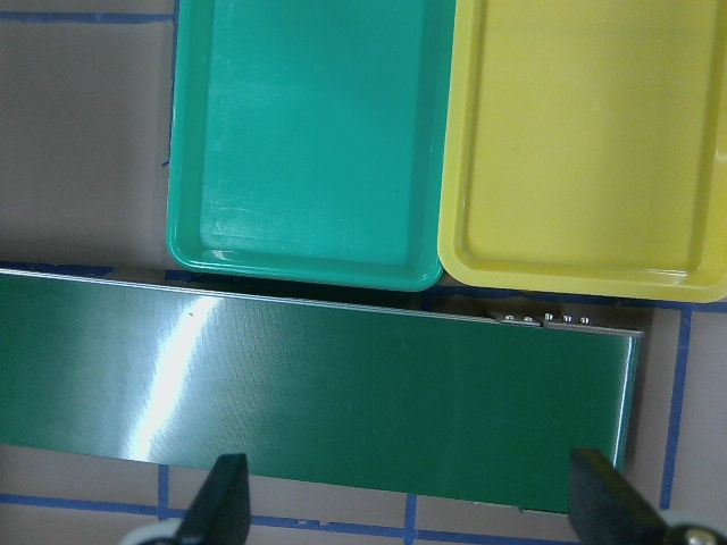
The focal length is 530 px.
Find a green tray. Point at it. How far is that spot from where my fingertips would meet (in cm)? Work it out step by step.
Where the fingertips would meet: pixel (404, 462), depth ≈ 16.0 cm
Green tray: pixel (311, 101), depth ≈ 48.2 cm
Forward = object depth − fingertip depth = 48.2 − 16.0 = 32.2 cm
Right of the fingertips ≈ -6.1 cm
Down from the fingertips ≈ -21.4 cm
Distance = √(forward² + right² + down²) = √(32.2² + (-6.1)² + (-21.4)²) = 39.1 cm
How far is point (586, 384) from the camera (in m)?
0.42
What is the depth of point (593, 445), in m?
0.42
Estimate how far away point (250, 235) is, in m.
0.50
